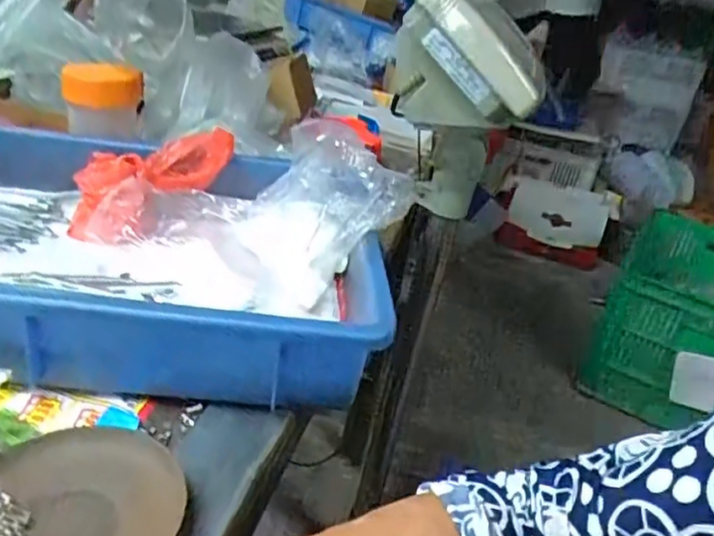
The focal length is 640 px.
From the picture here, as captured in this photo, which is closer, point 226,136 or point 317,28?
point 226,136

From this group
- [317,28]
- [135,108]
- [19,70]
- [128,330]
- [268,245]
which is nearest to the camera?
[128,330]

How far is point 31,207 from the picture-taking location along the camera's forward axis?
0.630 metres

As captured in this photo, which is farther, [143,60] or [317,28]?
[317,28]

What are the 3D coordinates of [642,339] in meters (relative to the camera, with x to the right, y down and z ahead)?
(0.749, 0.189, 1.687)

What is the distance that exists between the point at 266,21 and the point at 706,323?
172.5 centimetres

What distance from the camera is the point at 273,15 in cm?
225.1

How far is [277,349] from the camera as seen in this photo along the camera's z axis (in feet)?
1.290

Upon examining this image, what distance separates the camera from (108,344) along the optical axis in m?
0.395

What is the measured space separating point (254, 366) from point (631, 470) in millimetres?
224

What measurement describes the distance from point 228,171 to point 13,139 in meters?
0.217

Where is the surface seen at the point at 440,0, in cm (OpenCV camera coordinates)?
(8.7, -27.9, 66.9)

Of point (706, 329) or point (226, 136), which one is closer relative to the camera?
point (226, 136)

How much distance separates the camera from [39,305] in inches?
14.62

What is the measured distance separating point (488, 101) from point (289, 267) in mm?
276

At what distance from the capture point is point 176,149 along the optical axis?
2.002 ft

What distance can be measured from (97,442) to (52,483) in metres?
0.030

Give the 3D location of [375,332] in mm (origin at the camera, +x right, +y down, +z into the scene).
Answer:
(12, 39, 393)

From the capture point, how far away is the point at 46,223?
2.018 feet

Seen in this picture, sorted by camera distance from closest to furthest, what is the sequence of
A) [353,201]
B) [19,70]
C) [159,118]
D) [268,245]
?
[353,201] → [268,245] → [159,118] → [19,70]

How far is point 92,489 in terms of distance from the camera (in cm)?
34.1

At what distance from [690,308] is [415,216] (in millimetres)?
1106

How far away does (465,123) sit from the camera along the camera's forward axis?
0.688 meters
